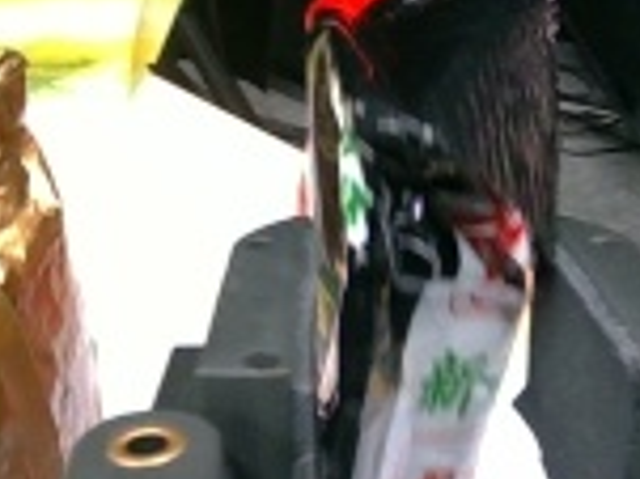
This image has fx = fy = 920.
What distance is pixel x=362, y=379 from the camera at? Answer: 8.6cm
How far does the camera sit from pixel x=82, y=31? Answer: 25.1cm
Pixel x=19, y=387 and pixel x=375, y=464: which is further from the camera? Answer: Pixel x=19, y=387
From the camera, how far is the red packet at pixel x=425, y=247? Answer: 8.5cm
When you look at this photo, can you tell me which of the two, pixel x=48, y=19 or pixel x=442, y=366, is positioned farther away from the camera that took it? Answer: Pixel x=48, y=19
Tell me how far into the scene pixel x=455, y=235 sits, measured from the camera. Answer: 8.6cm
